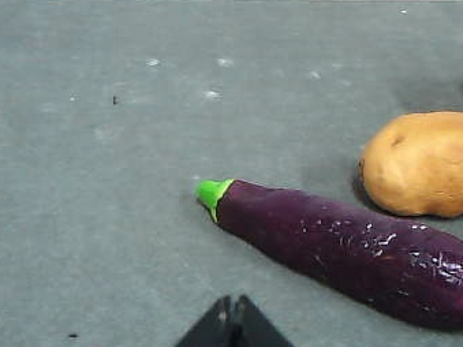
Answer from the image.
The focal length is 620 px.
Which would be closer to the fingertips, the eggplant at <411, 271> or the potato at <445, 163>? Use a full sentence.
In the comparison of the eggplant at <411, 271> and the potato at <445, 163>, the gripper's nearest is the eggplant.
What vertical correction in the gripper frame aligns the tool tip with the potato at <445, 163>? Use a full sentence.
The gripper's vertical error to the potato at <445, 163>, expressed in its own frame, is 3.4 cm down.
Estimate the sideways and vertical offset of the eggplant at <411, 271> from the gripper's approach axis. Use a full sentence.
To center the eggplant at <411, 271> on the tool axis, the gripper moves 8.0 cm to the right and 5.9 cm down.
